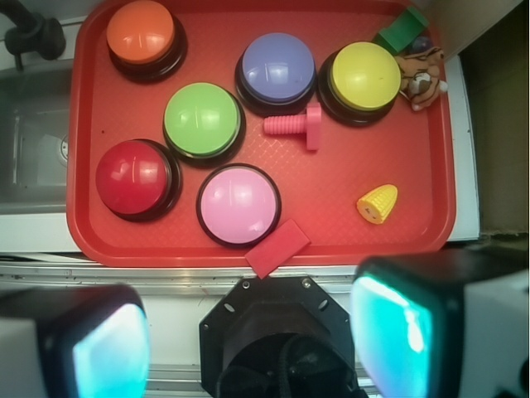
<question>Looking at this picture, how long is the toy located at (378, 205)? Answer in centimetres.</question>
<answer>approx. 4.6 cm</answer>
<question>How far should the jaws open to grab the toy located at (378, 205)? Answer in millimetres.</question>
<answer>approx. 30 mm</answer>
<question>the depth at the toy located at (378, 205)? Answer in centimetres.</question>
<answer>approx. 26.6 cm</answer>
